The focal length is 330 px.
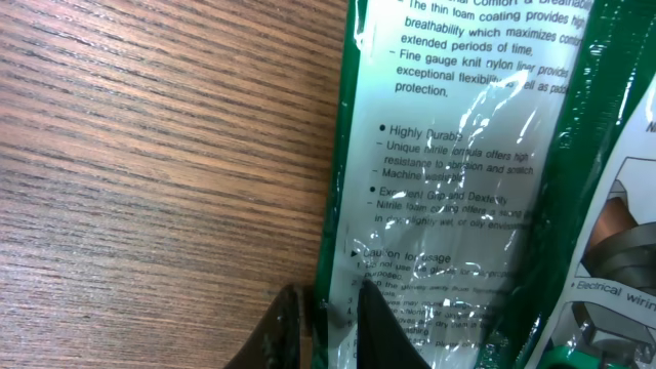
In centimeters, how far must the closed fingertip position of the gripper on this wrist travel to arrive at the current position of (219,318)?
3.1

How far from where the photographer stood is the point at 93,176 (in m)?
0.080

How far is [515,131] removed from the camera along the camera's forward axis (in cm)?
9.1

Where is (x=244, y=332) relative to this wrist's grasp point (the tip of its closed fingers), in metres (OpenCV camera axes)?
(-0.024, 0.010, 0.003)

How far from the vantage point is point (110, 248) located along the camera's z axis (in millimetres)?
85

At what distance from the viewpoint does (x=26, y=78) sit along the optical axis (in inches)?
2.84

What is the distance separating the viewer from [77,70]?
7.4cm

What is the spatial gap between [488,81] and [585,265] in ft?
0.226

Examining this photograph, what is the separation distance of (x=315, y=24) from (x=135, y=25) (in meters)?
0.041

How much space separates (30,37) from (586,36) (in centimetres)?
13.3

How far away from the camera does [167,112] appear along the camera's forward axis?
0.079 metres

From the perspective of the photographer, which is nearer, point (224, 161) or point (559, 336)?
point (224, 161)

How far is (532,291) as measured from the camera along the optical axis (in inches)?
4.18

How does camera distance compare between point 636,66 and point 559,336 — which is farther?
point 559,336

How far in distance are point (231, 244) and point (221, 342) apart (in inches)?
1.26

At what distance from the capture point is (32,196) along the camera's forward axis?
0.257 feet

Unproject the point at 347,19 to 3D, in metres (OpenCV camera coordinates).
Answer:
(0.005, -0.040, 0.081)

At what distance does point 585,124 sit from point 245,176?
95 mm

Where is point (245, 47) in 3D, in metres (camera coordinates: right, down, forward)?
(-0.020, -0.033, 0.079)

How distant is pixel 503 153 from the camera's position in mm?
92

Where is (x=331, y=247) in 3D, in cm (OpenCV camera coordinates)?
(0.1, 1.8, 9.4)

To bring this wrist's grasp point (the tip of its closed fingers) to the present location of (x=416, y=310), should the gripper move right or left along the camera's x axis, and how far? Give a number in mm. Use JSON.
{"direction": "right", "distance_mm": 28}

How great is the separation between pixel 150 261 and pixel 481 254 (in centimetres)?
9.5

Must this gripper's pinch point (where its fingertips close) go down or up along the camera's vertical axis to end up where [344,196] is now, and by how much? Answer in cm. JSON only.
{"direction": "up", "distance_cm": 3.1}
